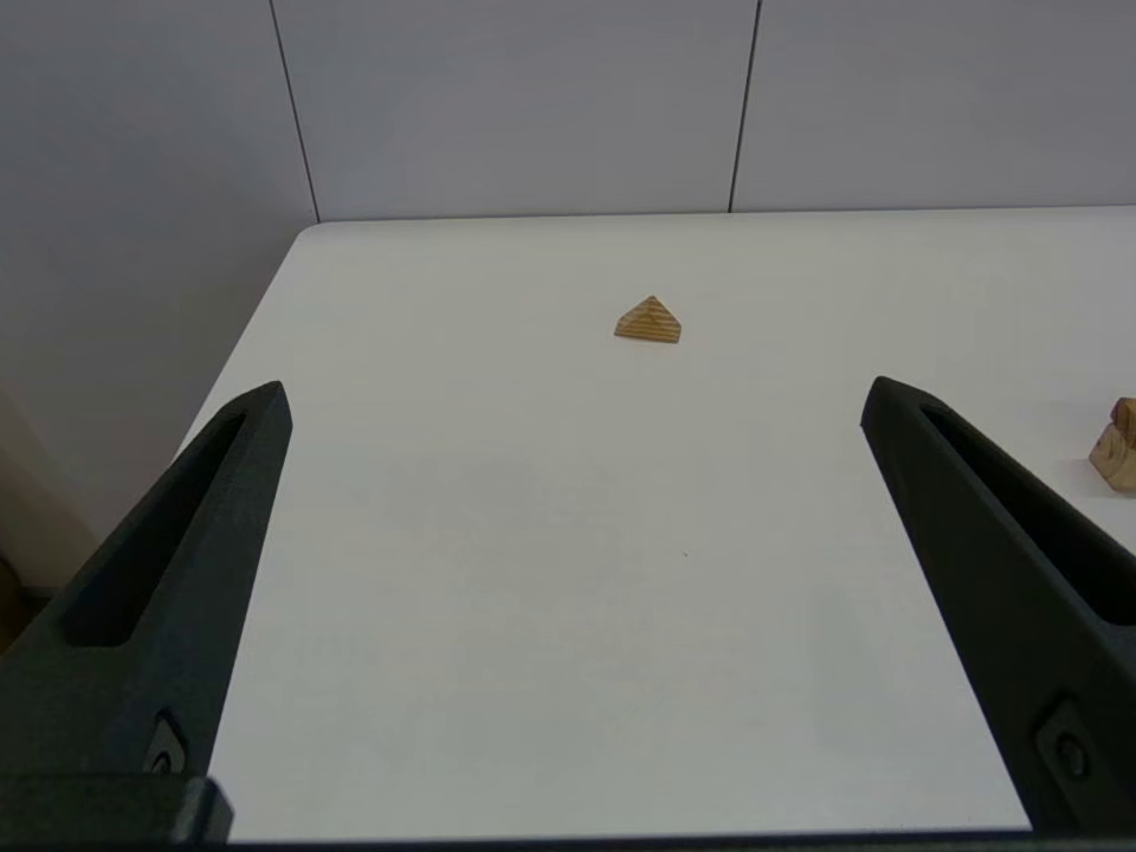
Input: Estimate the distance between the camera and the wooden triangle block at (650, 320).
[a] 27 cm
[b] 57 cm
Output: [b]
